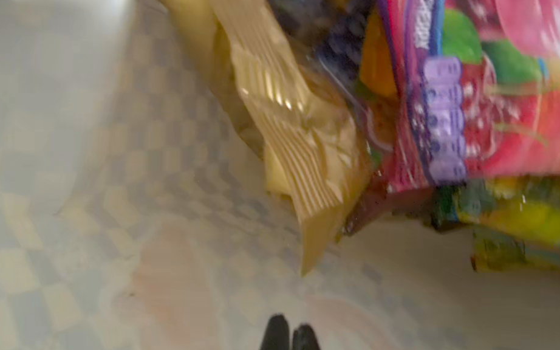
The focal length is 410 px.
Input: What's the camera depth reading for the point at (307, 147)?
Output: 11.7 centimeters
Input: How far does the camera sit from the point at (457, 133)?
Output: 13.6 centimeters
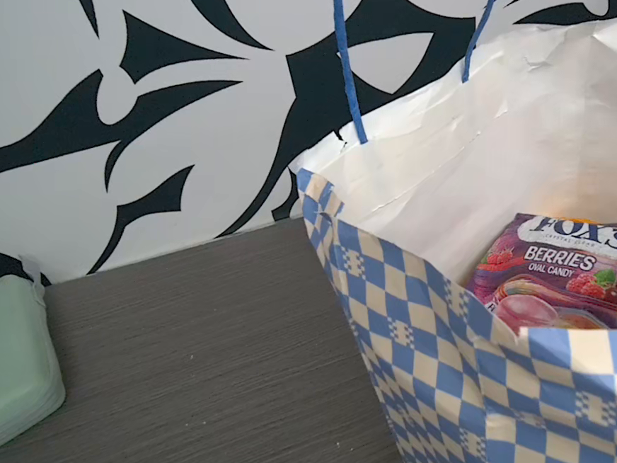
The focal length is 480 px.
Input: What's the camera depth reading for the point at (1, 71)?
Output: 53.3 centimeters
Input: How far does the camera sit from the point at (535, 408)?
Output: 12.5 centimeters
